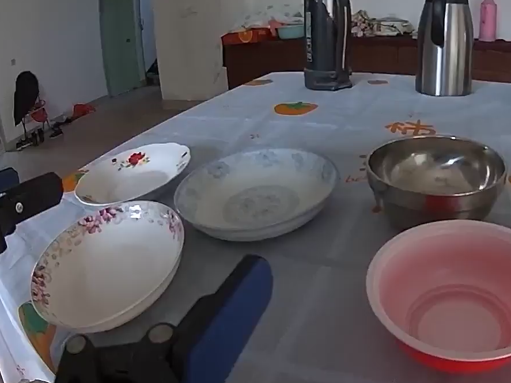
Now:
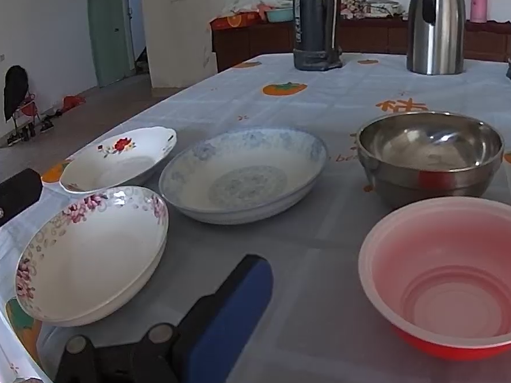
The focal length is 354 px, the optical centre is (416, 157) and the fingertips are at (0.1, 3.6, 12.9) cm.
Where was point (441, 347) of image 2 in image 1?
[443, 360]
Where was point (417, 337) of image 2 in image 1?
[421, 351]
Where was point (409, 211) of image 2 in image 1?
[415, 233]
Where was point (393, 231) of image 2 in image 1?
[400, 251]
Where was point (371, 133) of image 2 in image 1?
[379, 157]
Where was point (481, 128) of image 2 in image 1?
[486, 152]
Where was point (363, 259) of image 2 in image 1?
[370, 278]
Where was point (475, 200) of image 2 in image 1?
[478, 223]
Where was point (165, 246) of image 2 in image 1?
[180, 261]
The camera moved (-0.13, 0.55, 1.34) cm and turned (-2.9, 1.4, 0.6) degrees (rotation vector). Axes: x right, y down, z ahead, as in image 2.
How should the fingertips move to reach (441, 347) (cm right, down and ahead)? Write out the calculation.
In image 1: (443, 360)
Lens distortion: too large to triangulate
Depth by eye ≈ 14.0 cm
Right of the camera ≈ 1.1 cm
Down from the camera ≈ 8.4 cm
From the fingertips = (right, down, depth) − fingertips = (1.1, 8.4, 14.0) − (0.1, 3.6, 12.9) = (1.0, 4.8, 1.1) cm
Between the fingers? no
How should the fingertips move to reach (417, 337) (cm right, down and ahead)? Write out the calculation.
In image 1: (421, 351)
Lens distortion: too large to triangulate
Depth by eye ≈ 14.0 cm
Right of the camera ≈ 0.1 cm
Down from the camera ≈ 7.8 cm
From the fingertips = (right, down, depth) − fingertips = (0.1, 7.8, 14.0) − (0.1, 3.6, 12.9) = (0.0, 4.2, 1.1) cm
Between the fingers? no
